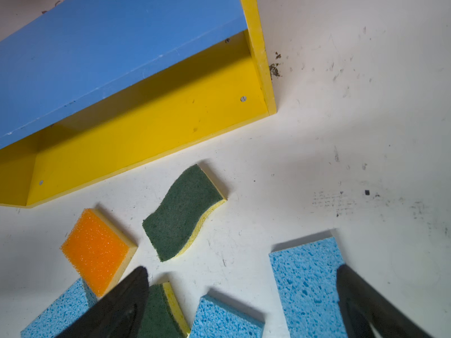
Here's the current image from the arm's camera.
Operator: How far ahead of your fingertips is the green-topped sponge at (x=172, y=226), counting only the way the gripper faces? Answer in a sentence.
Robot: Only counting the approach direction, the green-topped sponge at (x=172, y=226) is forward of the fingertip plane by 13.1 centimeters.
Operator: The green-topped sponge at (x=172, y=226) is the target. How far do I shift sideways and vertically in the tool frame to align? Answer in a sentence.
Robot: It's 9.0 centimeters to the left and 9.2 centimeters down in the gripper's frame.
